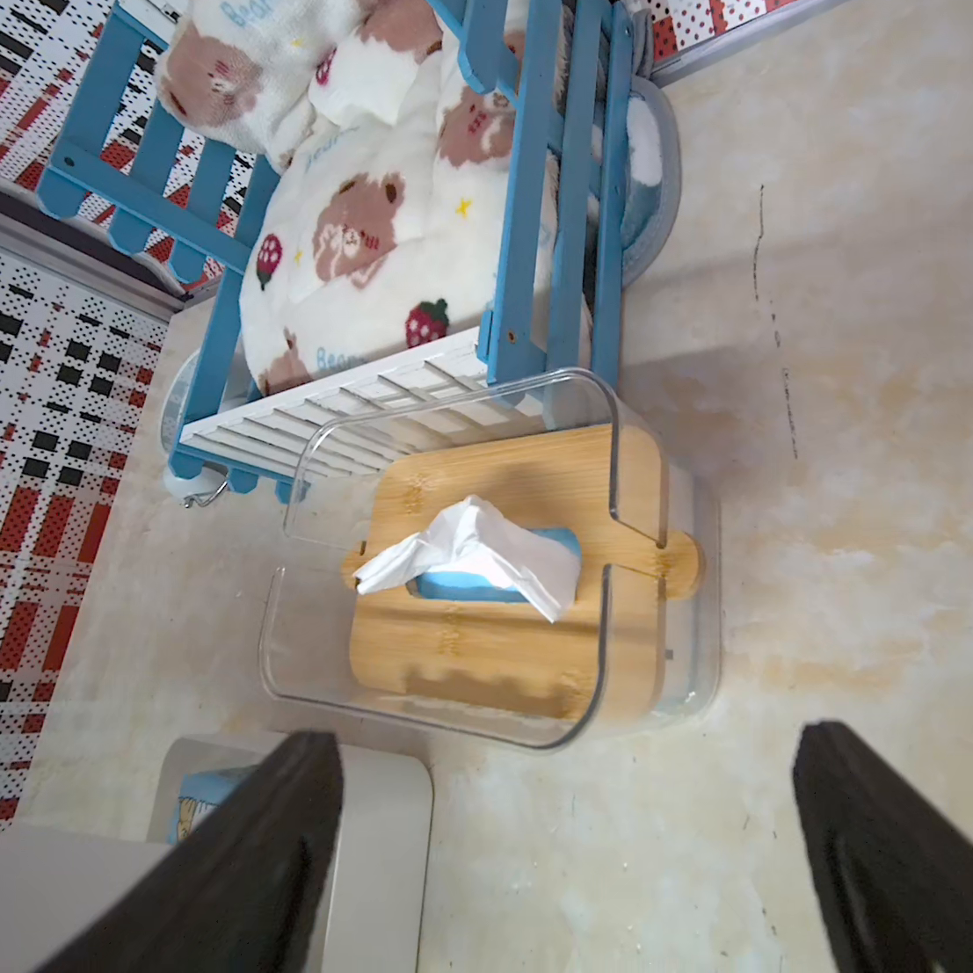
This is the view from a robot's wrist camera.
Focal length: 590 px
Input: How far should the end effector advance along its axis to be level with the tissue paper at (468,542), in inches? Just the number.
Output: 5.2
Input: gripper axis vs the tissue paper: inside 2 in?
Output: no
